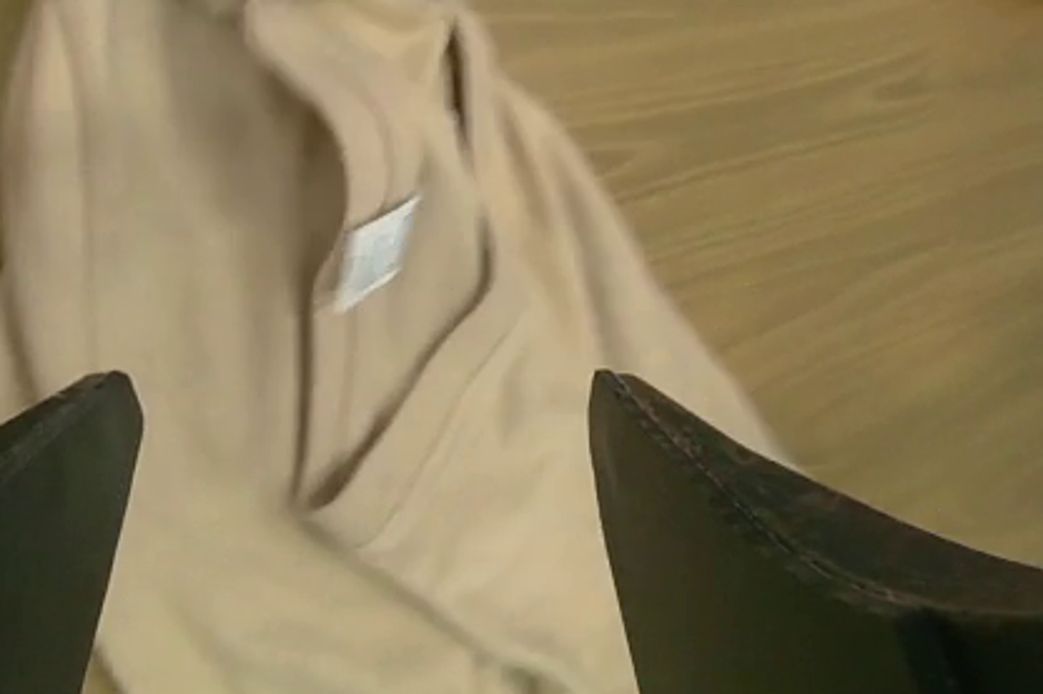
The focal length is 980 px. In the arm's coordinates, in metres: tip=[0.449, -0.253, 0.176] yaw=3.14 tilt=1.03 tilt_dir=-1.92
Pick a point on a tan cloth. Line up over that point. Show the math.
Tan cloth: at (362, 647)
Going straight down, the gripper lands at: (129, 366)
Error right in the image ≈ 0.076 m
Error up in the image ≈ -0.094 m
Image right, in the arm's axes = (cos(yaw), sin(yaw)) = (cos(3.14), sin(3.14)) = (-1.000, 0.002)
Image up, in the arm's axes = (-sin(yaw), cos(yaw)) = (-0.002, -1.000)
Move = error right · image right + error up · image up = 0.076 · (-1.000, 0.002) + (-0.094) · (-0.002, -1.000) = (-0.076, 0.094) m
Goal = tip + move = (0.449, -0.253) + (-0.076, 0.094) = (0.373, -0.159) m
Length of the move = √((-0.076)² + 0.094²) = 0.121 m
Lined up before moving (within 0.02 m)? 0.121 ≥ 0.02, so no
